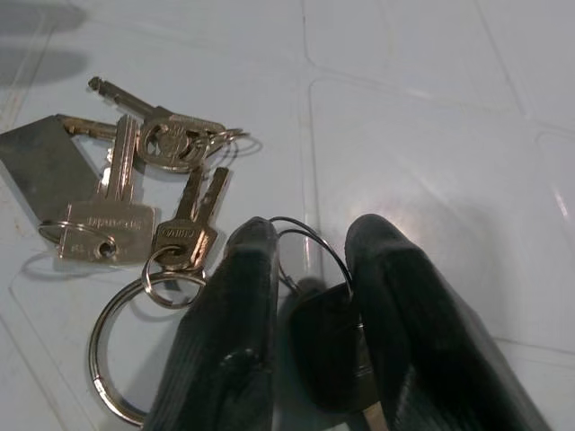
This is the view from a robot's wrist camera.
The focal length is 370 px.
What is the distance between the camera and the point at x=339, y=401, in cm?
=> Roughly 9.0 cm from the viewpoint.
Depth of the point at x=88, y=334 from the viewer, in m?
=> 0.097 m or so.
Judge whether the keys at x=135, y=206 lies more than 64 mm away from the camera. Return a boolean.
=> true
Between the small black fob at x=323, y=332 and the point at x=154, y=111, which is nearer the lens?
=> The small black fob at x=323, y=332, I think.
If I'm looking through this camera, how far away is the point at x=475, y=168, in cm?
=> Looks like 15.3 cm.
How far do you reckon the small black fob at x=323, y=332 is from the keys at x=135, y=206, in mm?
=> approx 69 mm
